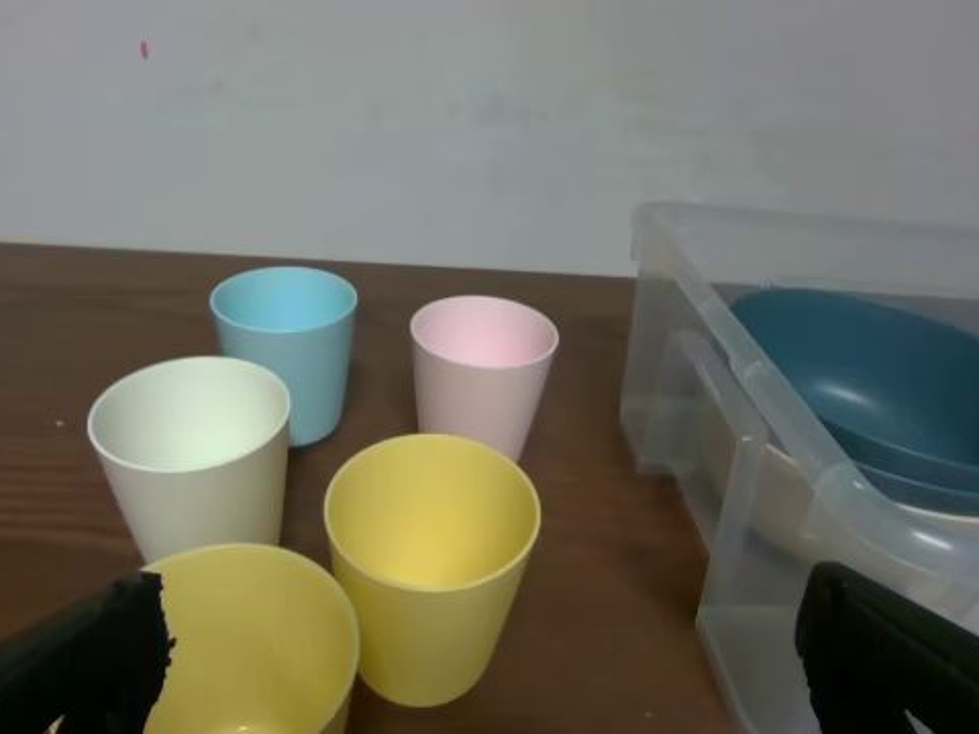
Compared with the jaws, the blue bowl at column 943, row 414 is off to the right.
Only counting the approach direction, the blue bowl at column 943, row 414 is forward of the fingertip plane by 24.2 cm.
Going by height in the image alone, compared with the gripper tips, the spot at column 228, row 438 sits higher.
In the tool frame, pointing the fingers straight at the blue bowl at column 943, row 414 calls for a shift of 26.0 cm right and 10.9 cm down.
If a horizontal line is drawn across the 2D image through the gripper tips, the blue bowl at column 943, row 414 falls above it.
